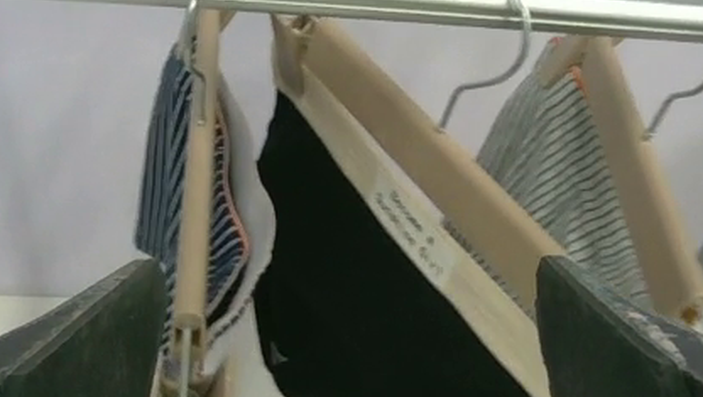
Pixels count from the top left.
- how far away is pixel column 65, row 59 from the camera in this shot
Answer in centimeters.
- It's about 58.1cm away.
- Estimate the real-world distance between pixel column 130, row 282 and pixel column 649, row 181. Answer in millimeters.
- My estimate is 279mm.
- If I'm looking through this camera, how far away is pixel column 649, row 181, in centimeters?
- 34.1cm or so.
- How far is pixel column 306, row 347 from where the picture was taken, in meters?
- Looks like 0.479m.
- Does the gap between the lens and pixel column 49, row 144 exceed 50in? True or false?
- False.
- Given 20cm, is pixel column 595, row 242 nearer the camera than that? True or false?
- False.
